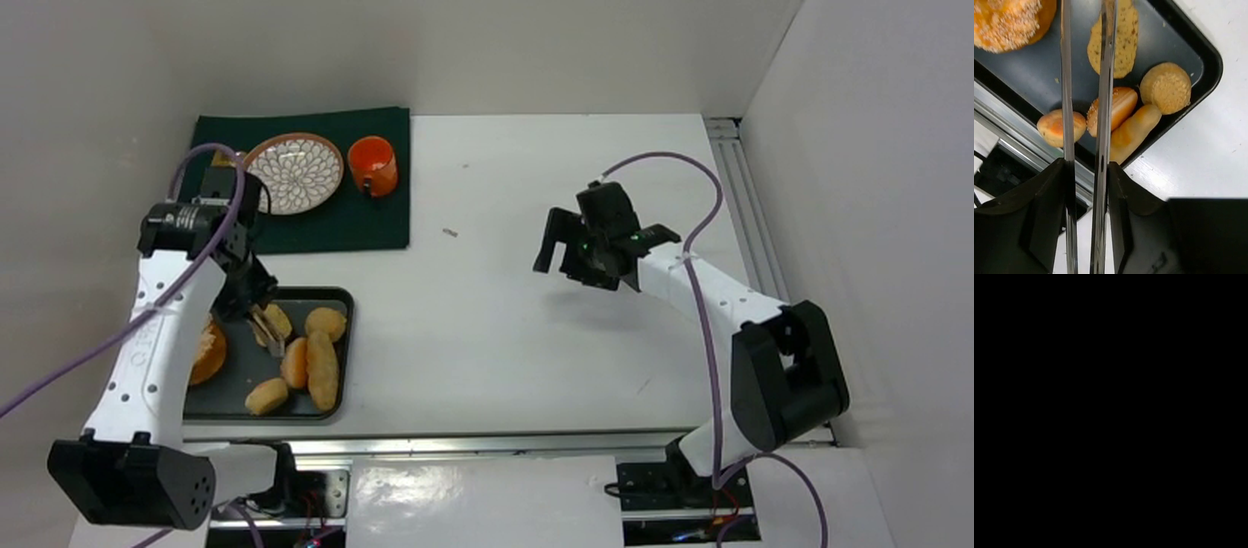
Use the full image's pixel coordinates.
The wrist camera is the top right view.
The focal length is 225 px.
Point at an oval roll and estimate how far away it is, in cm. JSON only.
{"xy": [1120, 103], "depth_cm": 28.0}
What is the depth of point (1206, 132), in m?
0.34
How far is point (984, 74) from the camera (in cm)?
31.9
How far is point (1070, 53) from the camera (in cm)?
29.9
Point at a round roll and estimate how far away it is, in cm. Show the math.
Pixel: (1166, 86)
Opposite edges: (1142, 100), (1189, 77)
Size in pixels = sqrt((1189 - 1142)^2 + (100 - 77)^2) = 52 px
Physical size ≈ 6.4 cm
Distance from the camera = focal length * physical size / size in pixels = 225 * 6.4 / 52 = 27.7 cm
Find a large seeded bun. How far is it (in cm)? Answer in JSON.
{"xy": [998, 19], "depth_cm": 22.7}
